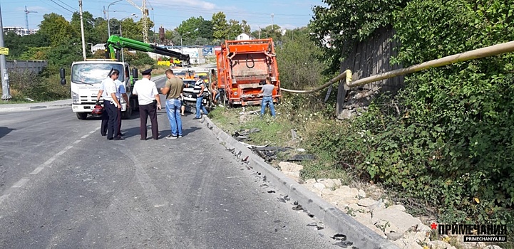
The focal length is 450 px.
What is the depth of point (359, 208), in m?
5.406
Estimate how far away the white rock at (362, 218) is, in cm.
505.5
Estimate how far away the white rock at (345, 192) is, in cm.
597.9
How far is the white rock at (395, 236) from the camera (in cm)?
446.9
